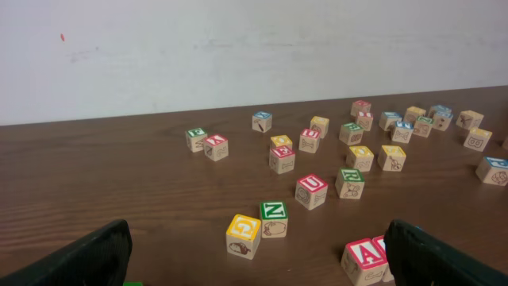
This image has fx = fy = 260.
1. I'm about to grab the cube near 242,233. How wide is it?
0.036m
